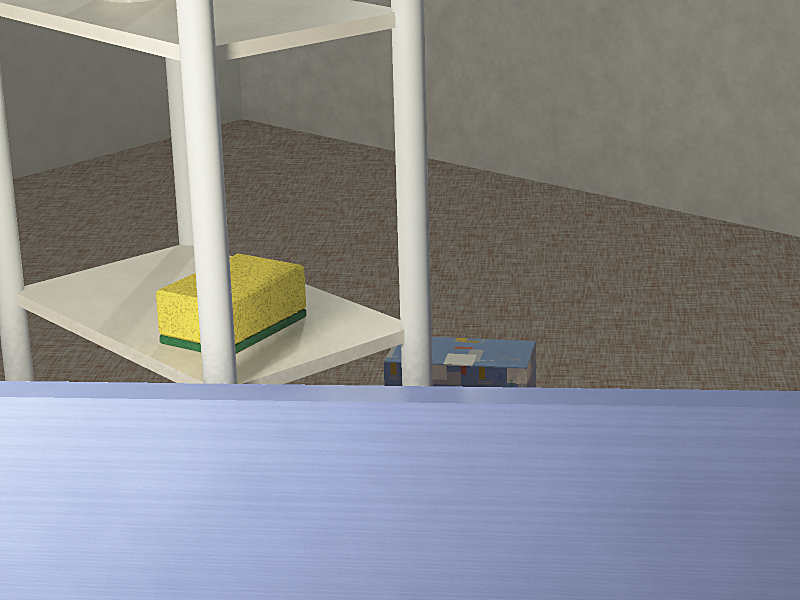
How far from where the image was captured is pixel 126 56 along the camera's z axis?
5129mm

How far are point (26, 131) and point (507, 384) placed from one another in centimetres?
363.7

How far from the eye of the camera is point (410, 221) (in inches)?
45.49

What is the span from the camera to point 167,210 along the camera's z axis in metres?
4.589

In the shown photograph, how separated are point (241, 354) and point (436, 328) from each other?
2560 millimetres

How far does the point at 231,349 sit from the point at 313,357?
0.265 feet

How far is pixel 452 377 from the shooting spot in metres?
1.525

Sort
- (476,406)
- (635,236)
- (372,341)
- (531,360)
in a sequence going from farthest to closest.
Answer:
(635,236) > (531,360) > (372,341) > (476,406)

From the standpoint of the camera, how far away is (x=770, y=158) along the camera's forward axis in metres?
4.224

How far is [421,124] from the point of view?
44.71 inches

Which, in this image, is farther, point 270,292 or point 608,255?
point 608,255

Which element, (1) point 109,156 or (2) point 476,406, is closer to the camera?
(2) point 476,406

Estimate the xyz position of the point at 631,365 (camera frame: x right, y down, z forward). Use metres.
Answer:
(0.464, 0.131, 3.476)

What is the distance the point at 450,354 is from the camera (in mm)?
1543

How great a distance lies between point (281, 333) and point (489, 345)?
0.410m

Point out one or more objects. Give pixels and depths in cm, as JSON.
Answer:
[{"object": "sponge", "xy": [254, 302], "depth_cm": 115.8}]

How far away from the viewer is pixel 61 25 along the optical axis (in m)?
1.133

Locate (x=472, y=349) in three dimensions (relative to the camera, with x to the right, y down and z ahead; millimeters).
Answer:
(65, 44, 1553)
